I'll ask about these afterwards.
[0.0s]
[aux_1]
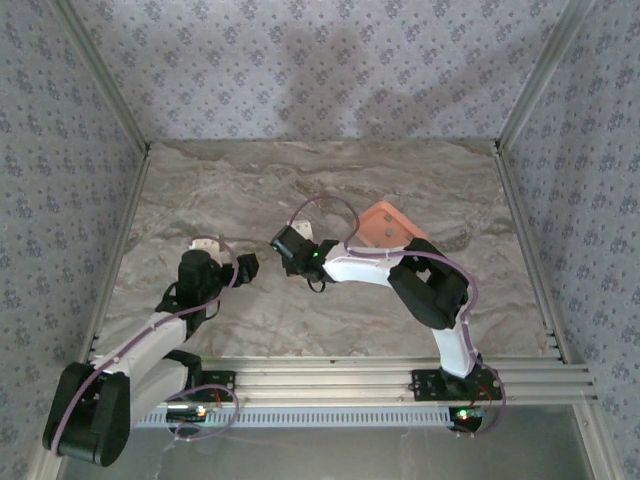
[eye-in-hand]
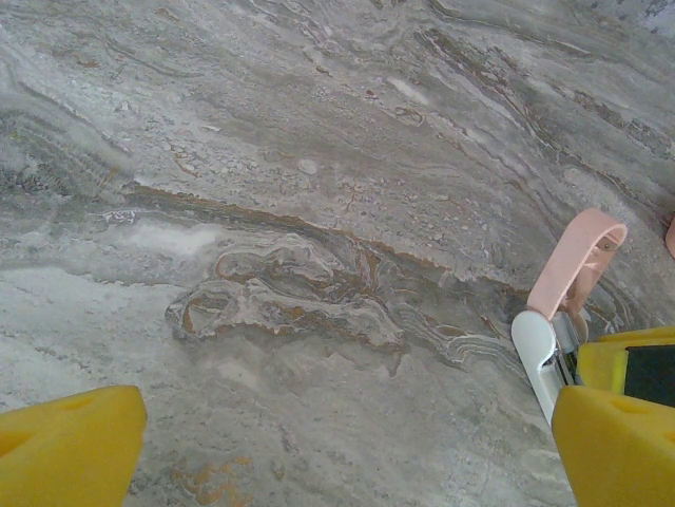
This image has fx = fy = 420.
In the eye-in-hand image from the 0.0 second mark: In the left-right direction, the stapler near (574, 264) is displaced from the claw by 11 centimeters to the right.
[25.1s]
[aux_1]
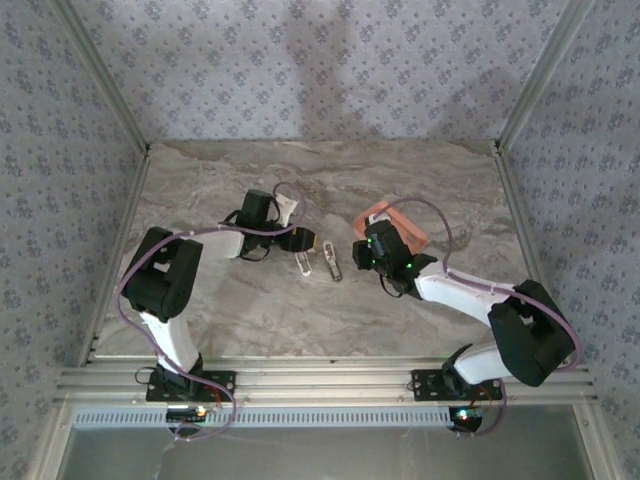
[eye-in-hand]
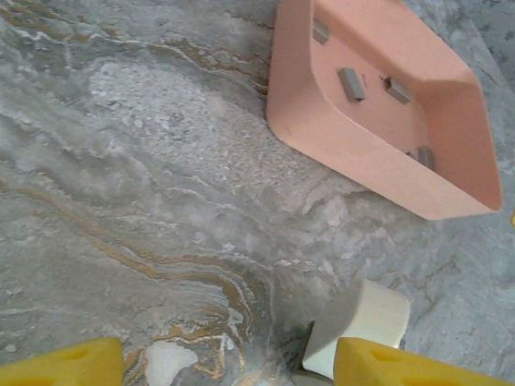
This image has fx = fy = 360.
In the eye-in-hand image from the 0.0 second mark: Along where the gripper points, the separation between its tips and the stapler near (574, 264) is 10 centimeters.
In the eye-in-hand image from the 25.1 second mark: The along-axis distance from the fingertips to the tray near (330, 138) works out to 12 centimeters.
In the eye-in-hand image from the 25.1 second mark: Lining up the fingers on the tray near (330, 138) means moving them 5 centimeters to the right and 3 centimeters up.
